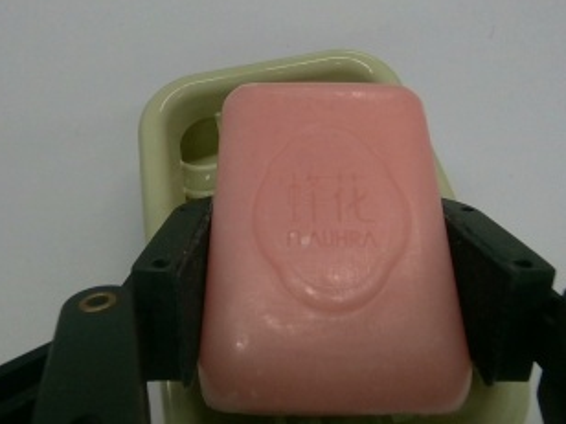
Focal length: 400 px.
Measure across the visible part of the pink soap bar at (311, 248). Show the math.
Actual span ≈ 4.9 cm
Opposite edges: (210, 248), (447, 248)
Span in pixels = 447 − 210 = 237 px
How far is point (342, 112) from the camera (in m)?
0.09
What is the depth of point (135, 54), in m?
0.17
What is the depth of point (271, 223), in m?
0.08
